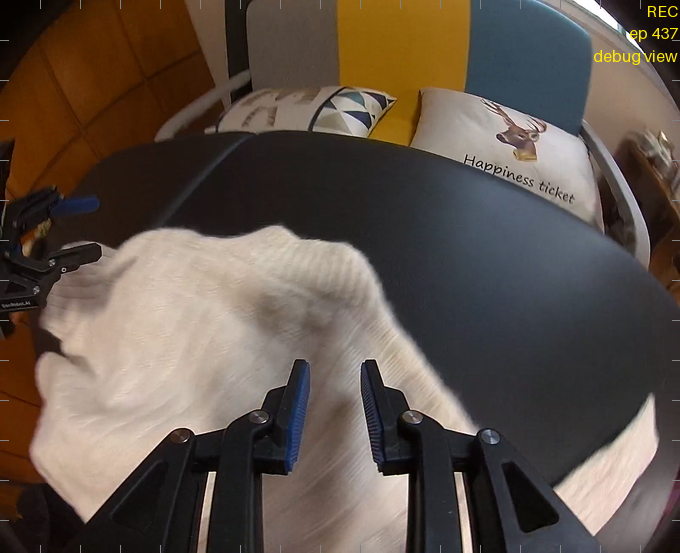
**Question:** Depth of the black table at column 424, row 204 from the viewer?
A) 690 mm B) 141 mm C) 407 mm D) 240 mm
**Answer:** D

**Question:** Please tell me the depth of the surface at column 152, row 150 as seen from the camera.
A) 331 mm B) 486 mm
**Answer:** B

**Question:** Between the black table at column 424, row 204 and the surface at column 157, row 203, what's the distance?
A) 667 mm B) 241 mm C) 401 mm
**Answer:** C

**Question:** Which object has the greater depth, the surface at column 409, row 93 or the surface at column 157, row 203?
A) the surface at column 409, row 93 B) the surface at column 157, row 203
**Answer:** A

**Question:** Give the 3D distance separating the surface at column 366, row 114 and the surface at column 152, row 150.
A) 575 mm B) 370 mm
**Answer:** A

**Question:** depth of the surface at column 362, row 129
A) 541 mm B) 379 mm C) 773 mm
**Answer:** A

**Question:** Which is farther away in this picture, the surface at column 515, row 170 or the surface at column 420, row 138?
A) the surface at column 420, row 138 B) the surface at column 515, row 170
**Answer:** A

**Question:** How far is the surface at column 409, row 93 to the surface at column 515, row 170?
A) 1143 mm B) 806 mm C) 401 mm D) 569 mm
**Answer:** C

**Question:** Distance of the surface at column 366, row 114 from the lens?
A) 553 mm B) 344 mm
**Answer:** A

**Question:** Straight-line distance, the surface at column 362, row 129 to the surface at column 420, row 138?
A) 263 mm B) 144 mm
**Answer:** B

